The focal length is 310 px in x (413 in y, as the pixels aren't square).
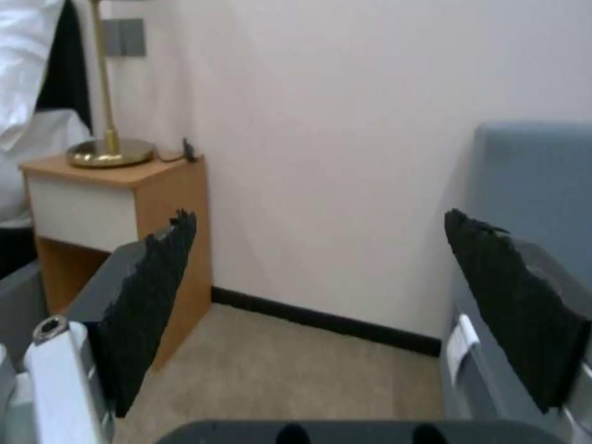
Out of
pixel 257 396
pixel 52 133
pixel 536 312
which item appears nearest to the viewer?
pixel 536 312

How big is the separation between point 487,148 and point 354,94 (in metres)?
0.366

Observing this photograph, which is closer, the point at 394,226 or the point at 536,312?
the point at 536,312

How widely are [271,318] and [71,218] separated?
2.177 ft

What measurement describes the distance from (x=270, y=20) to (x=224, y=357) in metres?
0.789

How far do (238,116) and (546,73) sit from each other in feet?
2.792

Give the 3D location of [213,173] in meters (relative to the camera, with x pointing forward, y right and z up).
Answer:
(1.090, -0.291, 0.131)

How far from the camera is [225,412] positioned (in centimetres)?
80.8

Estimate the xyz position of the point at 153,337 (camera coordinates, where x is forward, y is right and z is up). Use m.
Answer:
(0.097, -0.045, -0.027)

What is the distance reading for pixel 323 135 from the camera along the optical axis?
94.9 cm

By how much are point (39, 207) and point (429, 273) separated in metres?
1.167

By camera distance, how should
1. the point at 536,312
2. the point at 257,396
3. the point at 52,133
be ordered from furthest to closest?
1. the point at 52,133
2. the point at 257,396
3. the point at 536,312

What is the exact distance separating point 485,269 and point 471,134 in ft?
2.807

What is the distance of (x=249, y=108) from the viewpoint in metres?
1.003

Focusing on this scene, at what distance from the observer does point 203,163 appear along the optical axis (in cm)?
106.7

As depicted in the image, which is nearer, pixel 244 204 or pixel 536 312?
pixel 536 312

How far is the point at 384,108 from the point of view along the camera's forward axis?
0.879 m

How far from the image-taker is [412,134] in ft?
2.863

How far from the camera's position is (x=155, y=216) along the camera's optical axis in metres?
0.861

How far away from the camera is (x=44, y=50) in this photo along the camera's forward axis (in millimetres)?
1018

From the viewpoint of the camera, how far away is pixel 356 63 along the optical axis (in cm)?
87.6

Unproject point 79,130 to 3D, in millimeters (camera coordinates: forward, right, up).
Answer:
(1141, -806, 256)

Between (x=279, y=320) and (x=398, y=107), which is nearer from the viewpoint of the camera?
(x=398, y=107)
